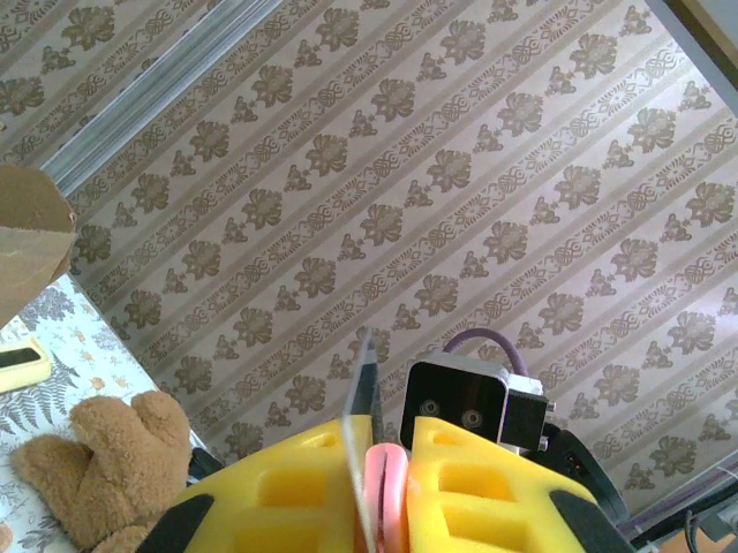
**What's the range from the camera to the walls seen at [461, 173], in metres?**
0.696 m

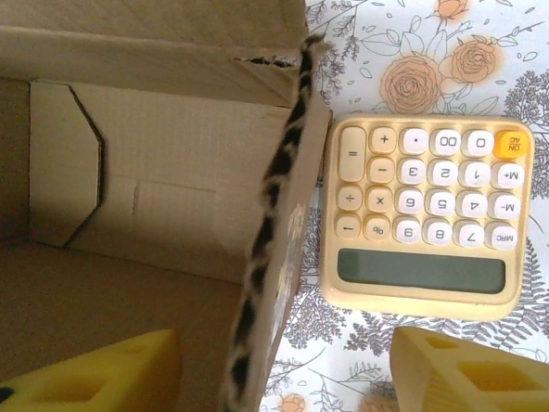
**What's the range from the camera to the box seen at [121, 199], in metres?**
0.282 m

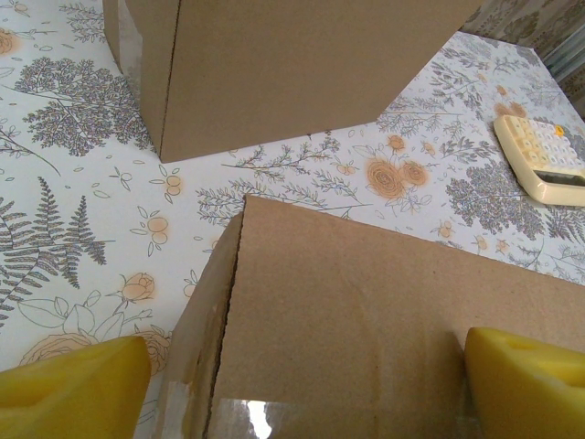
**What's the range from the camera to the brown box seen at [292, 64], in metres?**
0.226 m

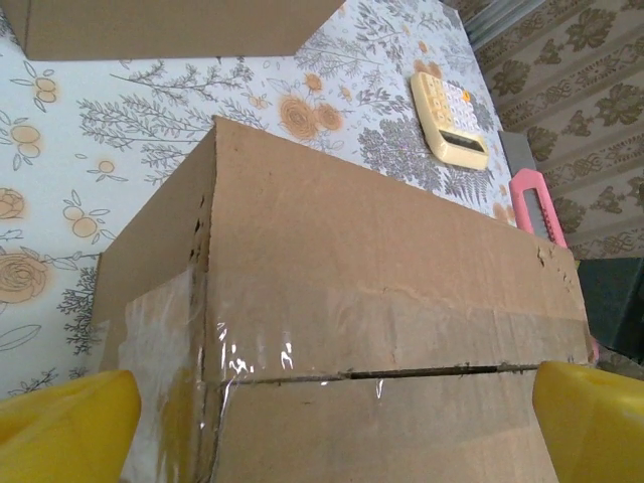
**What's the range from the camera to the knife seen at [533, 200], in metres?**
0.287 m

